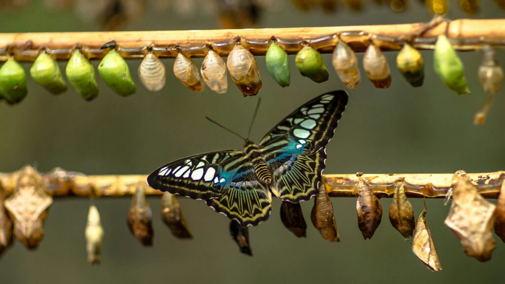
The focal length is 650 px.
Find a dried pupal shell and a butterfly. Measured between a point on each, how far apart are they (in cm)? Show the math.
Dried pupal shell: pixel (471, 218), depth ≈ 23.7 cm
Butterfly: pixel (259, 164), depth ≈ 27.3 cm
Gap across the image ≈ 7.9 cm
Depth gap = 27.3 - 23.7 = 3.6 cm
Total distance = √(gap across the image² + depth gap²) = √(7.9² + 3.6²) = 8.7 cm
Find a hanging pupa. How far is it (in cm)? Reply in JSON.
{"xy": [141, 216], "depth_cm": 28.8}
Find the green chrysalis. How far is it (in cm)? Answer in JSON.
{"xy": [449, 66], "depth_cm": 23.4}
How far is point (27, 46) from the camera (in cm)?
27.5
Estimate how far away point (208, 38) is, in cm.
26.2
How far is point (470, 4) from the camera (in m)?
0.28
